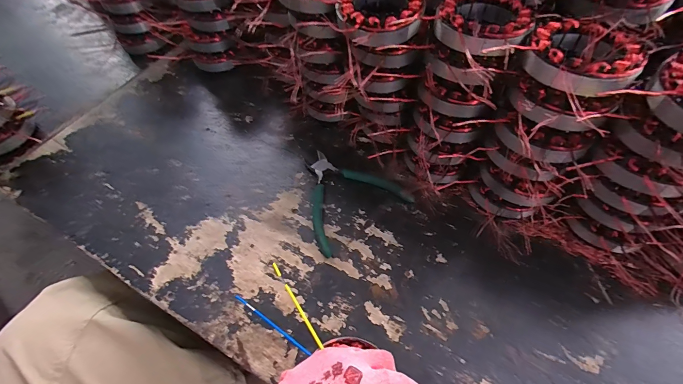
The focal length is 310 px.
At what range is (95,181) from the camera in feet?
1.387

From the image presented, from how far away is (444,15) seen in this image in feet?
0.958

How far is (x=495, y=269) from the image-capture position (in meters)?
0.349

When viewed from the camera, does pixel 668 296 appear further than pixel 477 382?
Yes

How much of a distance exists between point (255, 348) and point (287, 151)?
262 millimetres

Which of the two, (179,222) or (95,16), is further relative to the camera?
(95,16)

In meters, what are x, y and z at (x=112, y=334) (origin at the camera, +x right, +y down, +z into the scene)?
(-0.250, 0.156, 0.345)

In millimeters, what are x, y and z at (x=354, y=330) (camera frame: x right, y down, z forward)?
(13, 140, 318)

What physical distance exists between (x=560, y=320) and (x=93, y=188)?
22.61 inches

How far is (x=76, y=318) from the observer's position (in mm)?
334

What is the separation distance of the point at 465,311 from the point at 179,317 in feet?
0.976

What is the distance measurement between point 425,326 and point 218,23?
19.78 inches

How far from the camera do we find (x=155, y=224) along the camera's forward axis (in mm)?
391

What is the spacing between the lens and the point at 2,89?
1.467 feet

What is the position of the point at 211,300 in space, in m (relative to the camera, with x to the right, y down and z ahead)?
(-0.139, 0.116, 0.336)

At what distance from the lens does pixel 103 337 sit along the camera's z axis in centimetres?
34.0

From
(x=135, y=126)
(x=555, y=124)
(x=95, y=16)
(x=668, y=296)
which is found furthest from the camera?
(x=95, y=16)

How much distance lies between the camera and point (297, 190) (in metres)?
0.415

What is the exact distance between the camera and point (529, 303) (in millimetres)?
329

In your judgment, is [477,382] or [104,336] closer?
[477,382]

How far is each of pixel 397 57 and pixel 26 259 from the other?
1.332 m

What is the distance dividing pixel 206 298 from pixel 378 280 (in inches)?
7.34

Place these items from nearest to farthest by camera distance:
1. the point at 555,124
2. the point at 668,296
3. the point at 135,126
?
the point at 555,124, the point at 668,296, the point at 135,126
